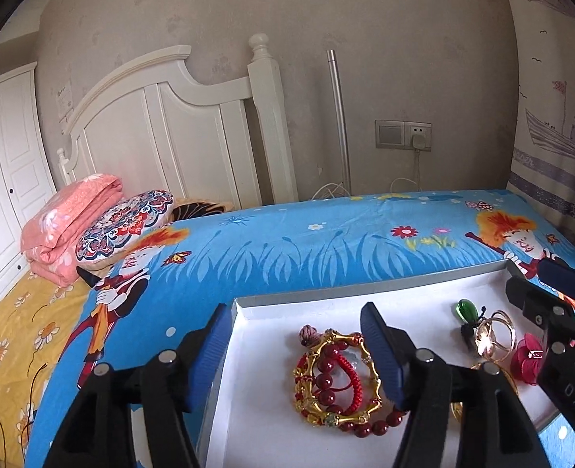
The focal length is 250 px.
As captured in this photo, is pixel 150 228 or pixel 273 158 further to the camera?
pixel 273 158

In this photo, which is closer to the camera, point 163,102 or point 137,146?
point 163,102

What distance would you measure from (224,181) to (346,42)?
1.985 ft

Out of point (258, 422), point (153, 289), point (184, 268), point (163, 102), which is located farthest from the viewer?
point (163, 102)

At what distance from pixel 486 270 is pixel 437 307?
7.2 cm

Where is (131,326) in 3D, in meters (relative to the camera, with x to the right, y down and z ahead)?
(-0.188, 0.107, 0.236)

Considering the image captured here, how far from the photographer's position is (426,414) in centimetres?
4.3

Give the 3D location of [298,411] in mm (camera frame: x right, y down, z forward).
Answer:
(7, 124, 140)

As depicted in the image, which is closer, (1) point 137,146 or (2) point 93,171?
(1) point 137,146

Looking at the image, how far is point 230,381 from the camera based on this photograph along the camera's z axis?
0.163m

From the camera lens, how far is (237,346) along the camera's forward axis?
19.0 centimetres

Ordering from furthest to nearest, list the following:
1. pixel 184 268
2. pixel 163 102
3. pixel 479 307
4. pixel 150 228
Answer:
pixel 163 102 → pixel 150 228 → pixel 184 268 → pixel 479 307

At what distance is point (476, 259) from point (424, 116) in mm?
535

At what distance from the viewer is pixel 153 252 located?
0.362 metres

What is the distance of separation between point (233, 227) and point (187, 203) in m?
0.554

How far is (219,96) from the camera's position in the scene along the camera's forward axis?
66.2 centimetres

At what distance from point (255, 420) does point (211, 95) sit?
80.9 cm

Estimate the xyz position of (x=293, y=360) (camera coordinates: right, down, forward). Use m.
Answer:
(0.004, 0.101, 0.178)

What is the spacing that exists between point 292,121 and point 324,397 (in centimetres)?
72.7

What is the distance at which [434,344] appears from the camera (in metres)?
0.161

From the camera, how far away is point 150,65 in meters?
0.628

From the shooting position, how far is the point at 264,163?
77.6cm

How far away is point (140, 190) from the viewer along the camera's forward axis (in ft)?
3.133
